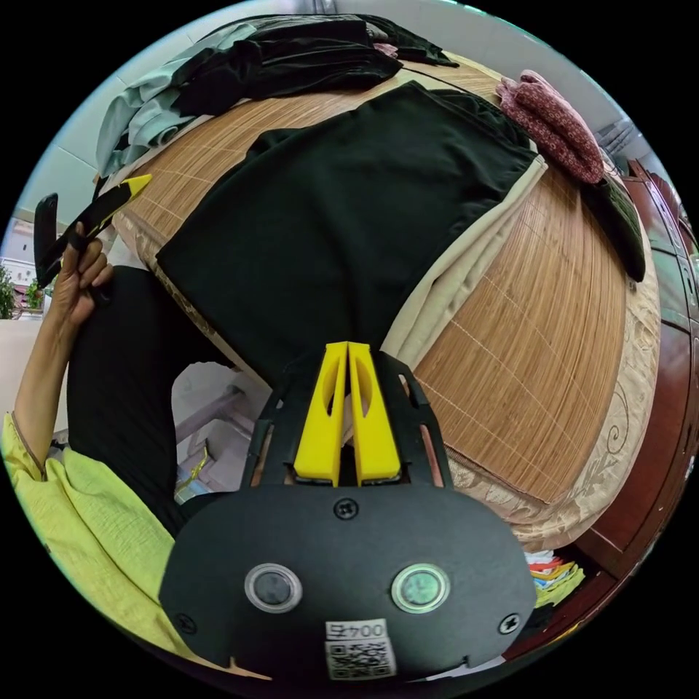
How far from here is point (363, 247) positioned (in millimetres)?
158

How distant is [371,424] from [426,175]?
0.235 metres

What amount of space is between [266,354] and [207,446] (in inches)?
30.96

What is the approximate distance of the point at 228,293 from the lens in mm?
155

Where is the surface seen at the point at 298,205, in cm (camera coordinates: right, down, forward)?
(-4.6, -13.5, 15.6)

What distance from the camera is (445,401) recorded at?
0.163 metres

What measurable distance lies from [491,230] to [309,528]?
0.713 feet

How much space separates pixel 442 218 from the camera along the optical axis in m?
0.156

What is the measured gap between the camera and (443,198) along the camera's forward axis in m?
0.155

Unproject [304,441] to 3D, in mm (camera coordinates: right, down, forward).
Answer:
(-15, 31, 67)

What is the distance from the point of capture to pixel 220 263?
15.5cm

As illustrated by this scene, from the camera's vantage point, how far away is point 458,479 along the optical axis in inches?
6.45

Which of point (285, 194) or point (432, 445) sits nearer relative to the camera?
point (432, 445)

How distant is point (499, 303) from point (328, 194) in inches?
7.65

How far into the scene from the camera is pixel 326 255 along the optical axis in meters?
0.157

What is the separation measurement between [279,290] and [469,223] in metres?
0.189

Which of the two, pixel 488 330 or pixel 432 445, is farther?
pixel 488 330

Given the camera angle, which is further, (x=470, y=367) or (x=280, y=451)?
(x=470, y=367)

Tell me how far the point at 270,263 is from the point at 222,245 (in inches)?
2.31

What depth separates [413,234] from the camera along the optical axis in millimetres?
157

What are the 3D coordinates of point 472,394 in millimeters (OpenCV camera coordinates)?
(113, 38, 162)
